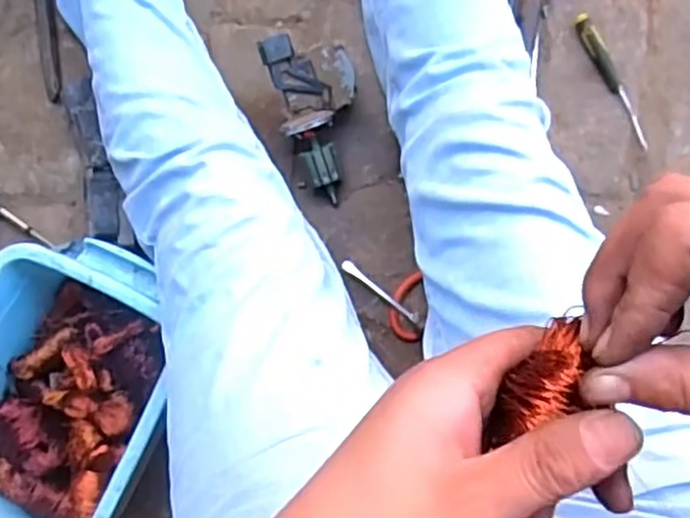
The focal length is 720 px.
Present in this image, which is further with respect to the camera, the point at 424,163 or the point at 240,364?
the point at 424,163

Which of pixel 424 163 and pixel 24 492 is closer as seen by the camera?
pixel 424 163

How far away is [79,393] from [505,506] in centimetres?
56.8

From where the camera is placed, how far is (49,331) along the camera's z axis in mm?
710

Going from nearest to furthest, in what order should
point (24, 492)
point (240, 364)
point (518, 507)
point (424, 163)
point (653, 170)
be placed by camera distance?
1. point (518, 507)
2. point (240, 364)
3. point (424, 163)
4. point (24, 492)
5. point (653, 170)

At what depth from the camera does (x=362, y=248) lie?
29.85 inches

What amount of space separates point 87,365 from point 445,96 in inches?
16.46

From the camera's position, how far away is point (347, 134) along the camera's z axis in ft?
2.505

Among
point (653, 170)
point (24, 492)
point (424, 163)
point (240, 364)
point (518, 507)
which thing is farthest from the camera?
point (653, 170)

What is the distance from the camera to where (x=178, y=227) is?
56.3 cm

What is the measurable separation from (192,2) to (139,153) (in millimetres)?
256

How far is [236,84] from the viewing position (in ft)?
2.536

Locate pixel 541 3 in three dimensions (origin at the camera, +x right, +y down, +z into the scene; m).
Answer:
(0.203, -0.265, 0.748)

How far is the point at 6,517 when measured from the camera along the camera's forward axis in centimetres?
66.2

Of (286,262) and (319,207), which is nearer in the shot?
(286,262)

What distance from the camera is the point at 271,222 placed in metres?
0.554

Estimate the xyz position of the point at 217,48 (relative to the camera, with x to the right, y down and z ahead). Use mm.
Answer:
(-138, -227, 773)

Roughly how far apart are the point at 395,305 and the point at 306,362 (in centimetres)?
25.8

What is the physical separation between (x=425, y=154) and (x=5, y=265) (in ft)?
1.220

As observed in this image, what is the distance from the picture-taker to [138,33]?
2.102 feet

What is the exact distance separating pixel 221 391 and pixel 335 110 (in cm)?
34.1

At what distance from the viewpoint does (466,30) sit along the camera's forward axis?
1.975ft

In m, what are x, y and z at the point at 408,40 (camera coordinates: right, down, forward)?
(0.056, -0.193, 0.634)
